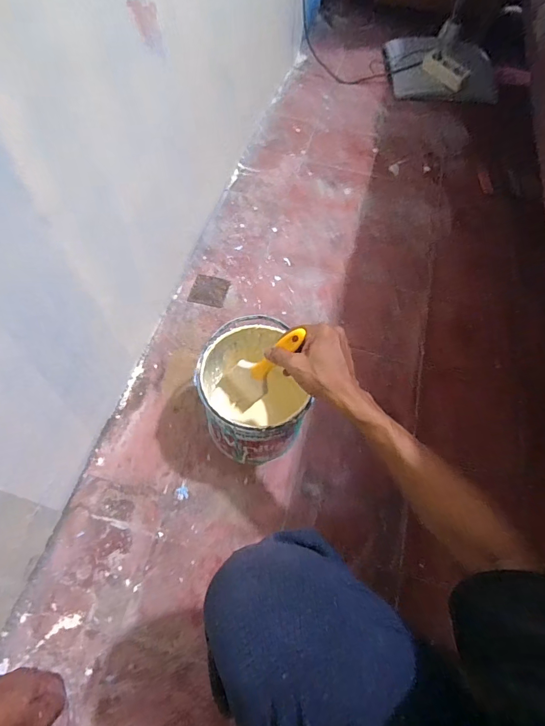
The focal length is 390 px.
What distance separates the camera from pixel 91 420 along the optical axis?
67.0 centimetres

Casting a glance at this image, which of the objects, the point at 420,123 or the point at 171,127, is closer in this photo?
the point at 171,127

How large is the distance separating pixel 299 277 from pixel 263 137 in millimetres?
526

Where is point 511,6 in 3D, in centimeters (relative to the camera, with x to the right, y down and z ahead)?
(72.4, -107.9, 122.4)

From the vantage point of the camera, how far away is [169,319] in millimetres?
851

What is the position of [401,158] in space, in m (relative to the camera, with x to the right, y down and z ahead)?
(0.377, -0.600, 1.173)

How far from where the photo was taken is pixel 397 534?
0.664 meters

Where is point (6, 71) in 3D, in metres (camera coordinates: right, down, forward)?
(-0.244, -0.267, 0.357)

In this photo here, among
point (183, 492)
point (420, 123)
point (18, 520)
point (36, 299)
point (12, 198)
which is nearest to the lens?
point (12, 198)

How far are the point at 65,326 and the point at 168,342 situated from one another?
0.939 feet

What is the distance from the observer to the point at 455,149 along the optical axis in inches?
46.44

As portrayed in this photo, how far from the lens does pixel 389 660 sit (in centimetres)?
29.9

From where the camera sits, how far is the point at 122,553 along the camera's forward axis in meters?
0.620

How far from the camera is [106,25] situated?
472 mm

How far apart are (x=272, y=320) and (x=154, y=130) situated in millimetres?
372

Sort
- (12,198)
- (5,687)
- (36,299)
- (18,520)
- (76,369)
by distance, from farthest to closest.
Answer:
1. (76,369)
2. (18,520)
3. (36,299)
4. (12,198)
5. (5,687)

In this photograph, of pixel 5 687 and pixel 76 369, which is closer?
pixel 5 687

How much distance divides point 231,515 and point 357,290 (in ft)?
1.858

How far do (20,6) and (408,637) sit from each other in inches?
25.35

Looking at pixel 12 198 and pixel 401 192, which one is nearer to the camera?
pixel 12 198

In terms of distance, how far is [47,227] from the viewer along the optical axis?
457 millimetres

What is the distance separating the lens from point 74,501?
25.57 inches

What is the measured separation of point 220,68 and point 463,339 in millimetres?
788
